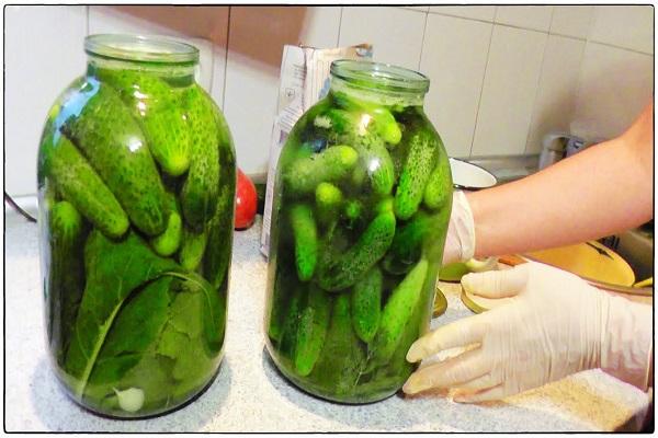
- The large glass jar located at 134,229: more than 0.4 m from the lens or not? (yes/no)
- yes
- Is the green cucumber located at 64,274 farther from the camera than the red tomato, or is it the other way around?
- the red tomato
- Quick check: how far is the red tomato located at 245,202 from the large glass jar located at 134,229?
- about 0.311 m
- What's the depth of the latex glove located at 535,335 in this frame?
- about 0.664 m
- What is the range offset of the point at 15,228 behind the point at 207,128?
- about 0.224 m
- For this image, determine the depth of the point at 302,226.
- about 0.624 m
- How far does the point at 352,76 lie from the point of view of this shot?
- about 0.614 m
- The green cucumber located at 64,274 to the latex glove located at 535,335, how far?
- about 0.337 m
